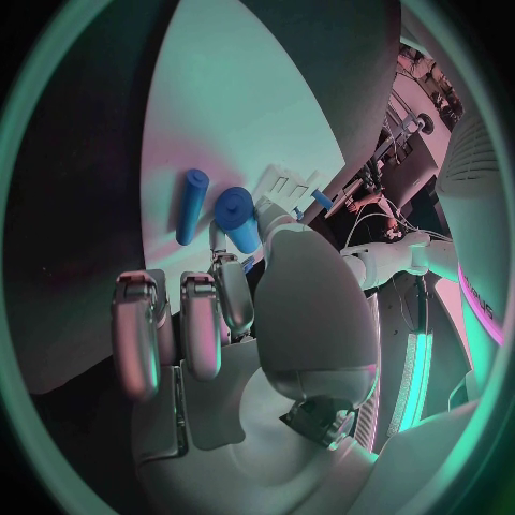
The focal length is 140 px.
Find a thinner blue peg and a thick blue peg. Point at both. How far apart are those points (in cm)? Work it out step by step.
Thinner blue peg: pixel (191, 207), depth ≈ 8.2 cm
Thick blue peg: pixel (239, 220), depth ≈ 12.0 cm
Difference across the image ≈ 2.6 cm
Depth difference = 12.0 - 8.2 = 3.8 cm
Straight-line distance = √(difference across the image² + depth difference²) = √(2.6² + 3.8²) = 4.6 cm
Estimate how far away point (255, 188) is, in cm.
14.3
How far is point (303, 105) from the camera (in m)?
0.087
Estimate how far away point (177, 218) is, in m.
0.101
